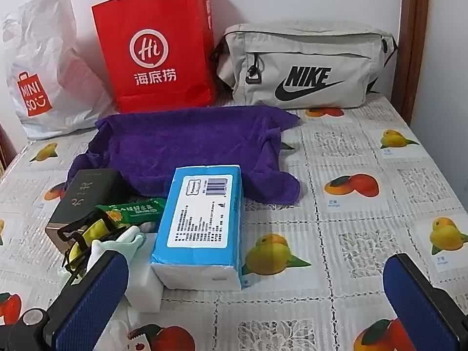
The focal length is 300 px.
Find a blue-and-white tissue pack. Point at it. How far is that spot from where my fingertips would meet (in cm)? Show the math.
Where the fingertips would meet: pixel (258, 250), depth ≈ 12.9 cm
Blue-and-white tissue pack: pixel (196, 244), depth ≈ 30.0 cm
Ahead = object depth − fingertip depth = 30.0 − 12.9 = 17.1 cm
Right of the fingertips ≈ -6.2 cm
Down from the fingertips ≈ 4.3 cm
Total distance = √(ahead² + right² + down²) = √(17.1² + (-6.2)² + 4.3²) = 18.7 cm
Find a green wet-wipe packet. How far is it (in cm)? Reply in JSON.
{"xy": [134, 213], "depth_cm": 35.1}
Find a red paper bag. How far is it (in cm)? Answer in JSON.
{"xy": [156, 41], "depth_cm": 54.9}
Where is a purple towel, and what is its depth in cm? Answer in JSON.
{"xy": [145, 147], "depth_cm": 54.5}
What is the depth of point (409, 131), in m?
0.560
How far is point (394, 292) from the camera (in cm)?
9.8
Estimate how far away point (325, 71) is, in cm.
58.0
